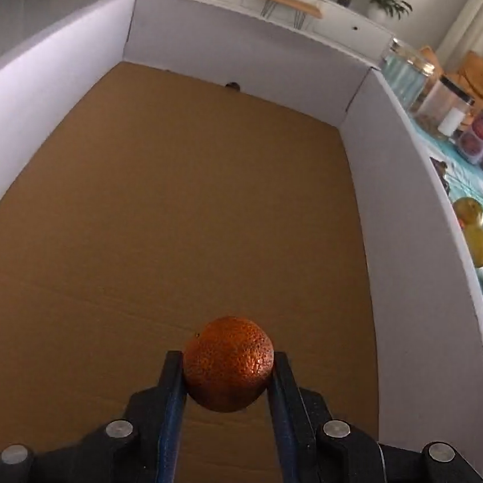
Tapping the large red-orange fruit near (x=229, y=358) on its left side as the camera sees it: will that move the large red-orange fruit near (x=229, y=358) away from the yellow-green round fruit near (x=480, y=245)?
no
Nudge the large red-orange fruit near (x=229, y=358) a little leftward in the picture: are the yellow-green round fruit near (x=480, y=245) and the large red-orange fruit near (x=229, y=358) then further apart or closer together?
further apart
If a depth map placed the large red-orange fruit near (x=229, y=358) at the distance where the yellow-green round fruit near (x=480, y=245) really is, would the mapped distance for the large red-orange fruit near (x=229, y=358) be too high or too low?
too high
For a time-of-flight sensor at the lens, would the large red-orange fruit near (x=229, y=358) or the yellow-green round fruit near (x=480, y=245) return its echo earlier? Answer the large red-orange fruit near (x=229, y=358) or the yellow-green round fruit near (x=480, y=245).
the large red-orange fruit
